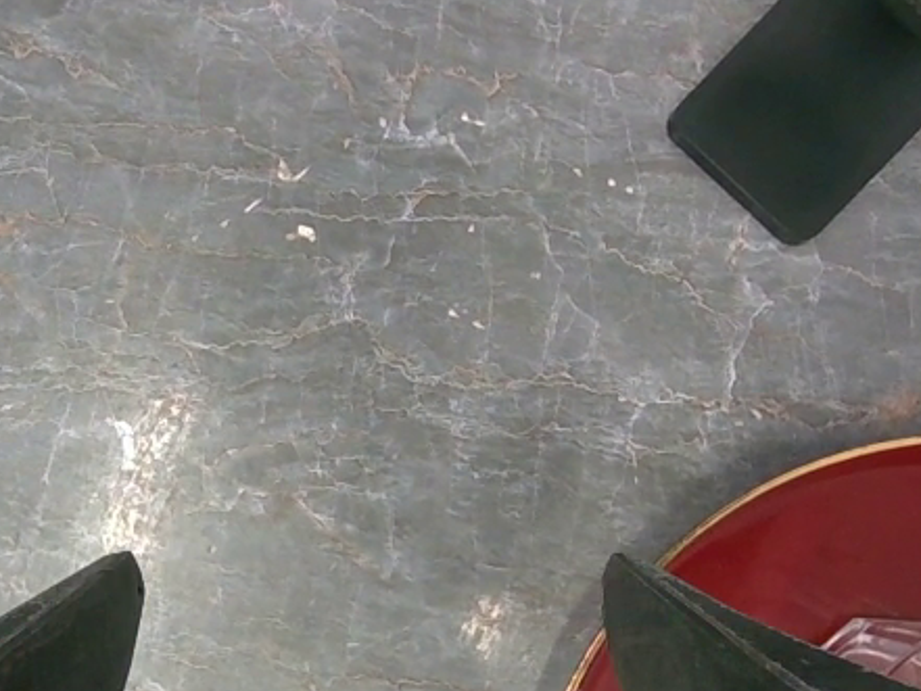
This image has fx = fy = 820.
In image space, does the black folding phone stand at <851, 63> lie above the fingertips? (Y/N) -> Y.
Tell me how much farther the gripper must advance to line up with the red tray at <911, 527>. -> 3.6 inches.
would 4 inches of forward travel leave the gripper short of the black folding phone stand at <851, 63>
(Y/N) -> Y.
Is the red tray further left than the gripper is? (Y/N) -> N.
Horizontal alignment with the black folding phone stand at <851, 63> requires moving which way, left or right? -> Right.
